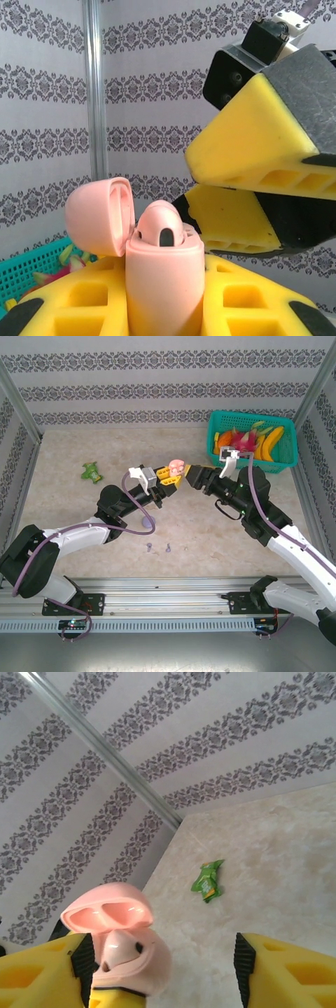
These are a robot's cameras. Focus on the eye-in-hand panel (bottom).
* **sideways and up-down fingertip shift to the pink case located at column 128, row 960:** left: 1.5cm; down: 1.8cm
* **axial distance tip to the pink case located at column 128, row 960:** 1.0cm
